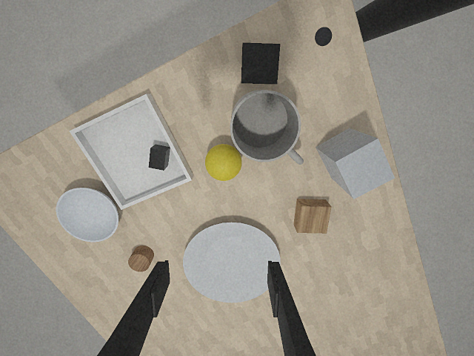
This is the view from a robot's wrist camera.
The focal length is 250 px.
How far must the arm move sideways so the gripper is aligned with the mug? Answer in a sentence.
Taken left-right from the claw, the mug is located 5.9 centimeters right.
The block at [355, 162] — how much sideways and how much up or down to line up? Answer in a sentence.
To line the gripper up with the block at [355, 162], it should move 16.7 centimeters right and 3.1 centimeters up.
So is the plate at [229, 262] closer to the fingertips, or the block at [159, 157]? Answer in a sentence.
Weighing the plate at [229, 262] against the block at [159, 157], the one closer to the hand is the block.
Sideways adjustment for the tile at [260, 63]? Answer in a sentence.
The lateral shift required before the jaws line up with the tile at [260, 63] is 4.6 centimeters right.
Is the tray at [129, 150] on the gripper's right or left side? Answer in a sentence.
In the photo, the tray is found to the left of the gripper.
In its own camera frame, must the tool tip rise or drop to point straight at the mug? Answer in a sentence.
From the wrist cam's viewpoint, getting the tool on the mug means going up.
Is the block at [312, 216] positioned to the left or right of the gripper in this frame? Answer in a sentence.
To center on the block at [312, 216], the arm must translate right.
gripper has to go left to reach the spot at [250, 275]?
no
